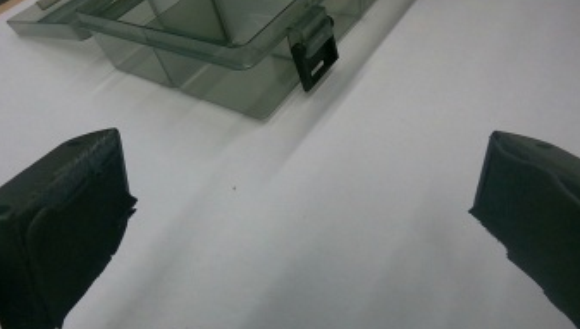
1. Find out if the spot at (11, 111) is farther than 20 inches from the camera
No.
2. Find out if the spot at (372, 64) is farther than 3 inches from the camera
Yes.
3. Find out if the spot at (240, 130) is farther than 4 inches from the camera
Yes.
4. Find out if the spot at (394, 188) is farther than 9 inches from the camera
No.
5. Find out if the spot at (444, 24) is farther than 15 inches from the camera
No.
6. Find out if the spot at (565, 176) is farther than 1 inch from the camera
Yes.
